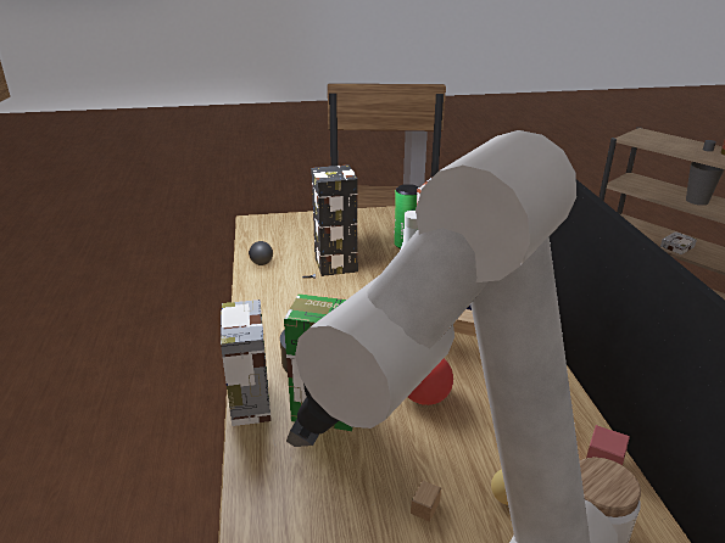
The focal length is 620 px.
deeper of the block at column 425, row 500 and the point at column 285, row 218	point at column 285, row 218
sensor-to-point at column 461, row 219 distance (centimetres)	42
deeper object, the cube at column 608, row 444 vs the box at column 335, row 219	box
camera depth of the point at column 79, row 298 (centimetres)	252
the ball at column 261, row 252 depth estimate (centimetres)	124
